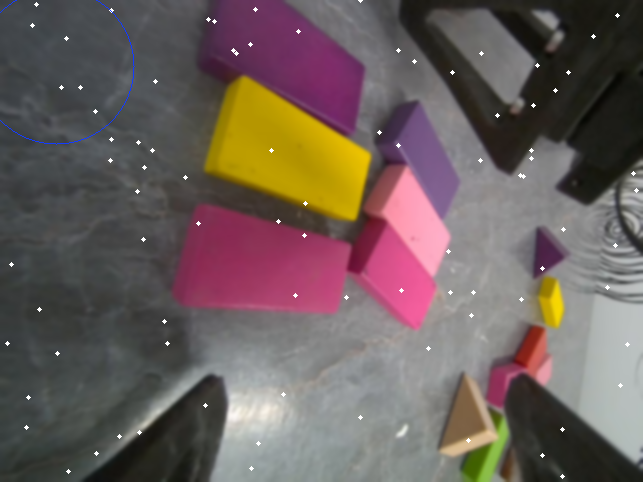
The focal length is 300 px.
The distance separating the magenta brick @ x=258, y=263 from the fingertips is 51 mm.
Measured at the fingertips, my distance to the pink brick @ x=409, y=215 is 84 mm.
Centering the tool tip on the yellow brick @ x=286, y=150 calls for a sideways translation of 27 mm left.
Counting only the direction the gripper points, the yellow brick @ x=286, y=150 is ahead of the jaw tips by 42 mm.
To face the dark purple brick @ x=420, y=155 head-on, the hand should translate 30 mm right and 43 mm up.
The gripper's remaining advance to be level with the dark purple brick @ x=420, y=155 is 94 mm.
